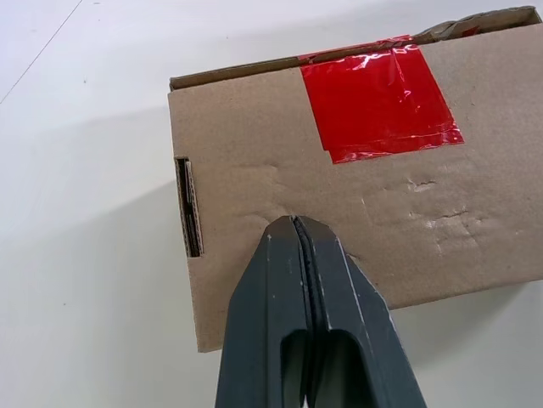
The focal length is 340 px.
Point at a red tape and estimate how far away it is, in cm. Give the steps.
Location: (377, 99)
Opposite edges: (314, 117), (441, 93)
Apparent size = √((441 - 314)² + (117 - 93)²) = 129 px
Real size ≈ 4.5 cm
Depth = focal length × real size / apparent size = 340 × 4.5 / 129 = 11.9 cm
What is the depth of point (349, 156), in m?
0.108
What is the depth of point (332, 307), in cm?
6.1
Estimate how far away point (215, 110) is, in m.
0.115
